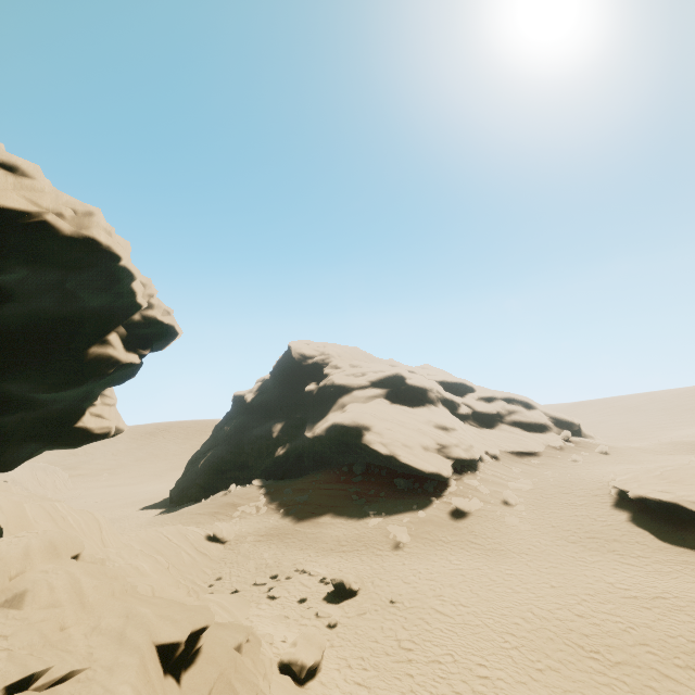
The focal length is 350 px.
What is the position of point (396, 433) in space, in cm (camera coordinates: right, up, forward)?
(462, -807, 3247)

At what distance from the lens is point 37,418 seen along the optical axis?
11.3m

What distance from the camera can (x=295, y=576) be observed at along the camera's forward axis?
1991cm

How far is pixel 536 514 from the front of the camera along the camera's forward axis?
24.8m

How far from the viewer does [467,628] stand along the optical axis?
45.6ft

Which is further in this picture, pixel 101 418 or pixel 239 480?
pixel 239 480

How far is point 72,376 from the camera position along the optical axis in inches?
415

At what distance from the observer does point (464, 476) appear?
2998 centimetres

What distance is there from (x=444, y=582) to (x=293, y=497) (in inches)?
692

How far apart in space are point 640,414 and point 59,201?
97.2 m

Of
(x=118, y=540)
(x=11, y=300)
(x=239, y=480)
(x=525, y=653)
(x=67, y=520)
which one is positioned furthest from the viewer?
(x=239, y=480)

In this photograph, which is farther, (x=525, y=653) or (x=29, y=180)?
(x=525, y=653)

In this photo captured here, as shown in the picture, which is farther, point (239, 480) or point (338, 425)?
point (239, 480)

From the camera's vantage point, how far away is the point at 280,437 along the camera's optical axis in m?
41.9

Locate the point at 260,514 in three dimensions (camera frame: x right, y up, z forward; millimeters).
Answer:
(-7834, -14938, 31141)

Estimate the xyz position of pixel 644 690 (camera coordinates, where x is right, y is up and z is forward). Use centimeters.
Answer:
(933, -1076, 1091)

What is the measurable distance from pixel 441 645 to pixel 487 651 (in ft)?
5.28

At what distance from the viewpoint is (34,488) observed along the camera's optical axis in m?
68.7

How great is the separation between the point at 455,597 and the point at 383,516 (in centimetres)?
1008

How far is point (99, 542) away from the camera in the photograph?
699 inches

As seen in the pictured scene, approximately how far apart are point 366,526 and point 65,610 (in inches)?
826

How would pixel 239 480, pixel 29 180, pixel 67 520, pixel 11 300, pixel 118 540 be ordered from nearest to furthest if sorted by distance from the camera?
pixel 29 180, pixel 11 300, pixel 67 520, pixel 118 540, pixel 239 480

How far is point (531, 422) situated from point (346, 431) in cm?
2362
